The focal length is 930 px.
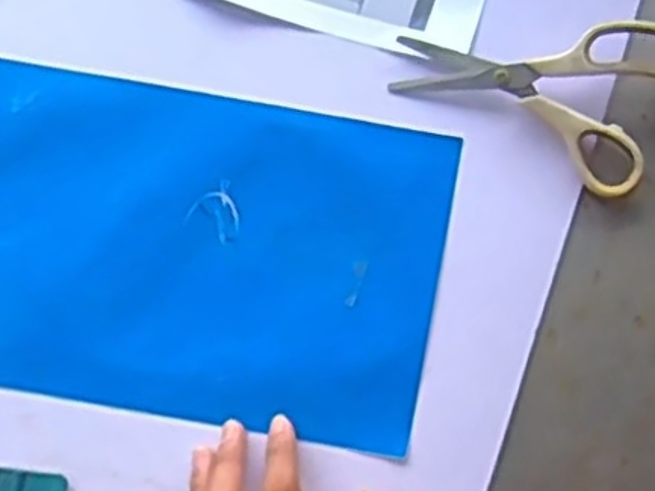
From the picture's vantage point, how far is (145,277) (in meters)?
0.609

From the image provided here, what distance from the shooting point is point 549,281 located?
0.563 m

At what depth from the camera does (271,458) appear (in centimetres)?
56.0

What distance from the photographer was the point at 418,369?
1.866 feet

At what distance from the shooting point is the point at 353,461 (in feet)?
1.849

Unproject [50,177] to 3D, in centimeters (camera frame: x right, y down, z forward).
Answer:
(-17.0, -4.6, 63.4)

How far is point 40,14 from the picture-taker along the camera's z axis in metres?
0.645

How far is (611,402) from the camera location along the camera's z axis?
0.545m

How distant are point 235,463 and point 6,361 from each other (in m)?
0.159

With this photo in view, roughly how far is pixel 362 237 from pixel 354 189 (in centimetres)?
3.1

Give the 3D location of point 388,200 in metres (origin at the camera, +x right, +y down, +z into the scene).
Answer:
(0.039, -0.029, 0.587)

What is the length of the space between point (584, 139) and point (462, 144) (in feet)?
0.257

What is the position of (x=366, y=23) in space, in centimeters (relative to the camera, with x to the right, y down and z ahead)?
(2.7, -14.6, 60.6)

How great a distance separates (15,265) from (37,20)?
0.159 metres

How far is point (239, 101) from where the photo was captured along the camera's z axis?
0.613 m

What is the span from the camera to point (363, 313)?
57.7 cm
